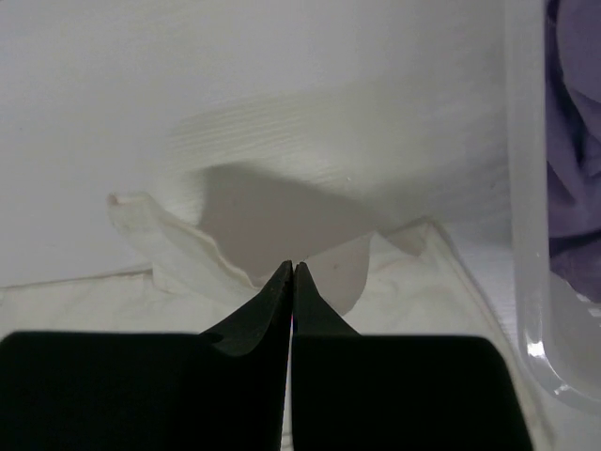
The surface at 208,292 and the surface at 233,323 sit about 0.241 meters from each other.
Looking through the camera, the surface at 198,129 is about 0.289 meters away.
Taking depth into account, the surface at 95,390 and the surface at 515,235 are 0.273 meters apart.
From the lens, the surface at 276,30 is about 0.262 meters away.
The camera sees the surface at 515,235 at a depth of 0.252 meters.
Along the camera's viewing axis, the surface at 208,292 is 0.314 meters out.
